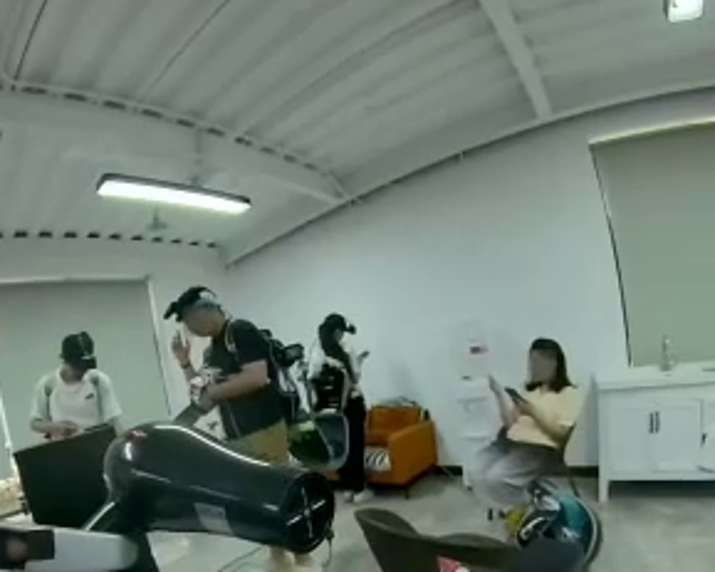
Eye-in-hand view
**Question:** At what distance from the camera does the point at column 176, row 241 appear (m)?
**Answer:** Approximately 4.11 m.

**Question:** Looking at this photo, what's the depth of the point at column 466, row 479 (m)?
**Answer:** The camera is 2.49 m from the point at column 466, row 479.

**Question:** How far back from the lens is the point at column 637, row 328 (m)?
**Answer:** Roughly 2.35 m from the viewpoint.

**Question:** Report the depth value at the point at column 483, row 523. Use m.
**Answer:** Around 1.88 m.

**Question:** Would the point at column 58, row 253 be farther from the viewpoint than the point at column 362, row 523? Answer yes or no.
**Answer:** Yes.

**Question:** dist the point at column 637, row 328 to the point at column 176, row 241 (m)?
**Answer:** It comes to 4.41 m.

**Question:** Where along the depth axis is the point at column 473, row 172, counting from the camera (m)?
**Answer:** It's about 3.12 m away.

